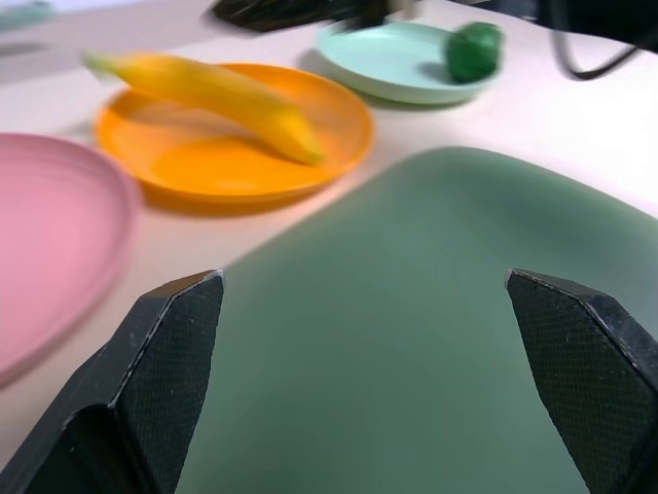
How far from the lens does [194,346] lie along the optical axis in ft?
0.265

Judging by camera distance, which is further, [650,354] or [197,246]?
[197,246]

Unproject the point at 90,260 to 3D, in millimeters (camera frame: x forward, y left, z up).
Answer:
(206, 122, -6)

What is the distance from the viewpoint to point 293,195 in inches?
10.31

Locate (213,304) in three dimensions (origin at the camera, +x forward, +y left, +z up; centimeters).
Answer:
(9.2, 2.6, -1.3)

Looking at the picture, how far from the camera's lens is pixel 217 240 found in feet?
0.769

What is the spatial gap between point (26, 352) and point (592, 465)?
7.72 inches

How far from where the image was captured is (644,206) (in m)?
0.282

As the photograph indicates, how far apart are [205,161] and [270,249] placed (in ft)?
0.323

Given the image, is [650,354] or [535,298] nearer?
[650,354]

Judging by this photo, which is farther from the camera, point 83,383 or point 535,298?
point 535,298

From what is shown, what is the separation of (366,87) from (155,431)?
372 mm

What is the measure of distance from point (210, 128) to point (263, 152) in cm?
5.3

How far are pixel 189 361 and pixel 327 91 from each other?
0.330 metres

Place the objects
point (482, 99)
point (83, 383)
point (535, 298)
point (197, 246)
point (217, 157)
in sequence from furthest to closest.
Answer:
1. point (482, 99)
2. point (217, 157)
3. point (197, 246)
4. point (535, 298)
5. point (83, 383)

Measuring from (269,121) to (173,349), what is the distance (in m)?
0.251

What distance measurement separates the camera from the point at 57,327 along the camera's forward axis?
0.561ft

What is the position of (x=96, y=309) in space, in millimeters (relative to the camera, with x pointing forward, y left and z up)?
(189, 110, -29)

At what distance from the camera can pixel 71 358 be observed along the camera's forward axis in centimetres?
17.3

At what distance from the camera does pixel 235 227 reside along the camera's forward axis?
243mm

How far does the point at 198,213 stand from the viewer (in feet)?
0.815

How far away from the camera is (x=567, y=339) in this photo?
7.7 cm

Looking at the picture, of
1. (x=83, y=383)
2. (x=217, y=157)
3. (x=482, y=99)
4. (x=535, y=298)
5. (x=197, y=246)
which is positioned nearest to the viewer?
(x=83, y=383)
